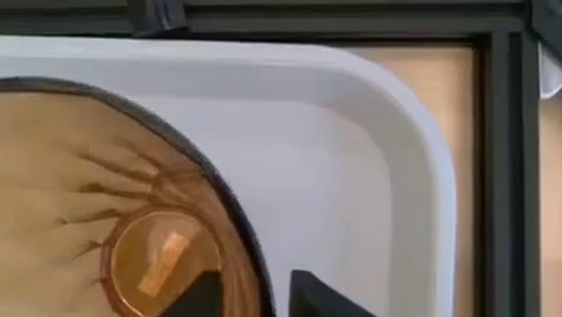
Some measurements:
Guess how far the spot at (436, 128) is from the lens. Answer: approximately 23.8 cm
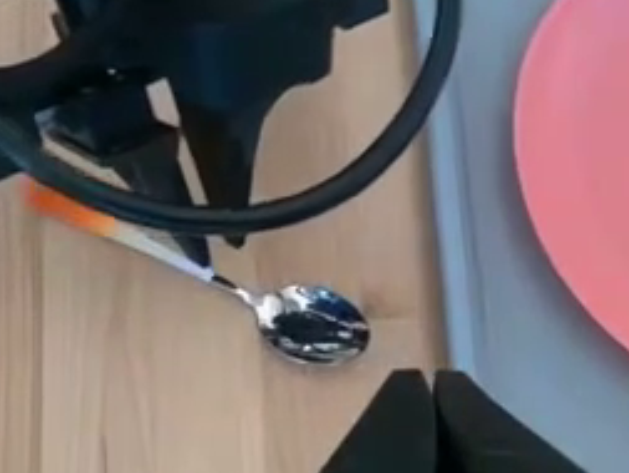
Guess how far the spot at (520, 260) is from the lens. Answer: approximately 37.1 cm
